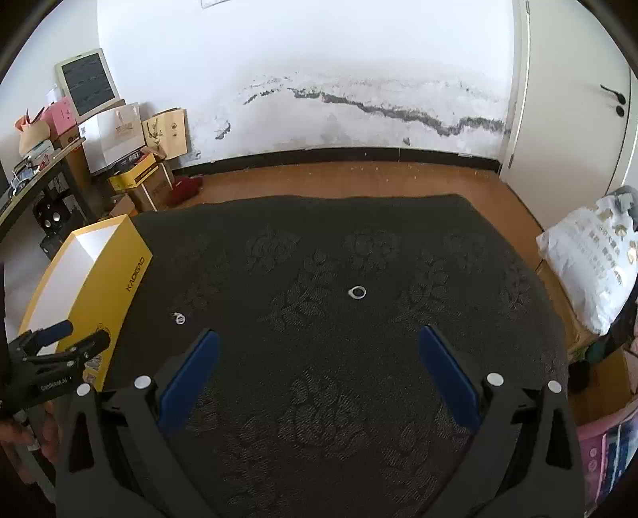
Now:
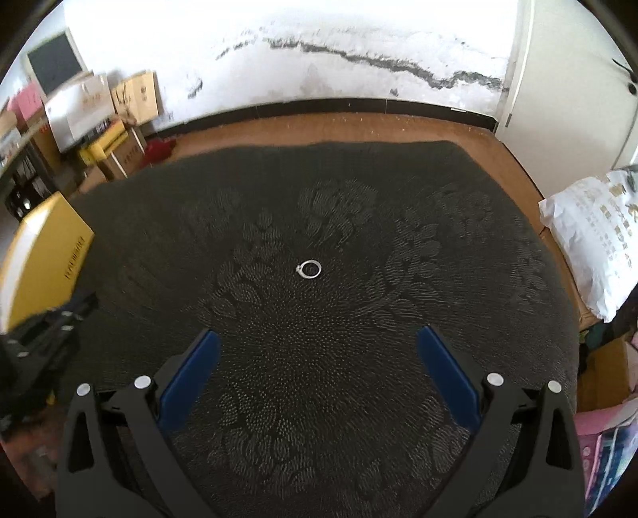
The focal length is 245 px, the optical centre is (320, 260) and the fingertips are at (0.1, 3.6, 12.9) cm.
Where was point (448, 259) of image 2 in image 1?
[453, 284]
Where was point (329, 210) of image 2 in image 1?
[368, 251]
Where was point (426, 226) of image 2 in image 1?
[437, 262]
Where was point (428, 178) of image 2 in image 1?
[439, 225]
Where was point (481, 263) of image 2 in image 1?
[479, 287]
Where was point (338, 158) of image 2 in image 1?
[372, 212]
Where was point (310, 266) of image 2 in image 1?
[357, 290]
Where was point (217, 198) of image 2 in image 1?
[278, 238]
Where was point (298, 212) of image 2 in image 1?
[345, 252]
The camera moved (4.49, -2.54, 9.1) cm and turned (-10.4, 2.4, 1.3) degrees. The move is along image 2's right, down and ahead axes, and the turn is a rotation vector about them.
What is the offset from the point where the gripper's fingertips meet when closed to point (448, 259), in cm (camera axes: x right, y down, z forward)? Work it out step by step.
Same point in image 1: (453, 284)
Lens distortion: too large to triangulate
Depth by eye ≈ 22.2 cm
Right of the camera ≈ 12.9 cm
Down from the camera ≈ -0.1 cm
From the fingertips = (right, down, depth) - fingertips = (12.9, -0.1, 22.2) - (0.1, 3.6, 12.9) = (12.8, -3.7, 9.3) cm
Would the fingertips close on that exact spot? no
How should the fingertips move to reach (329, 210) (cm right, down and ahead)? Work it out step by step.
Same point in image 1: (368, 251)
Lens distortion: small
With the camera's turn undone = (368, 251) rotated by (10.4, -2.4, -1.3) degrees = (358, 205)
Disparity in x = 358 - 329 = 29 px
Pixels from centre = 358 - 320 = 38 px
Depth = (focal length × move right - pixels from centre × move ahead) / disparity = (245 × 4.49 - 38 × 9.1) / 29 = (1100.05 - 345.8) / 29 = 754.25 / 29 = 26.0 cm
Right of the camera = (x - centre x) × depth / focal length = (329 - 320) × 26.0 / 245 = 1.0 cm
Down from the camera = (y - centre y) × depth / focal length = (210 - 260) × 26.0 / 245 = -5.3 cm
From the fingertips = (right, down, depth) - fingertips = (1.0, -5.3, 26.0) - (0.1, 3.6, 12.9) = (0.9, -8.9, 13.1) cm
Would the fingertips close on that exact spot? no
